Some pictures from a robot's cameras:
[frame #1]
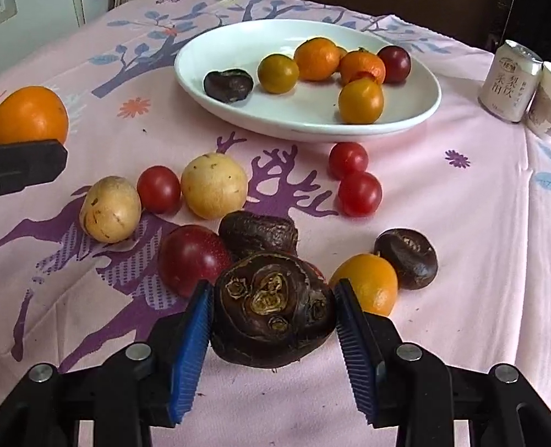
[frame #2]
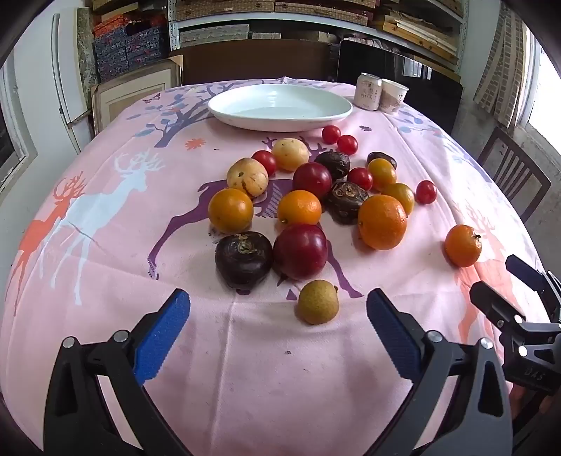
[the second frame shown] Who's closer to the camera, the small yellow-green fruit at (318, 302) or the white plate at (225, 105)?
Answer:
the small yellow-green fruit
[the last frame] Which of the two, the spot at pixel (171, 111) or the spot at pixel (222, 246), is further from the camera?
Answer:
the spot at pixel (171, 111)
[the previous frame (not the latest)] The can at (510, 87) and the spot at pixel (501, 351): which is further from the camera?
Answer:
the can at (510, 87)
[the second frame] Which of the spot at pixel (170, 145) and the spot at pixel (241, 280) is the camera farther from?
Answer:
the spot at pixel (170, 145)
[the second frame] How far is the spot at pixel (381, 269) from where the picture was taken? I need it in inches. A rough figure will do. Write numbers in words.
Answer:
seven inches
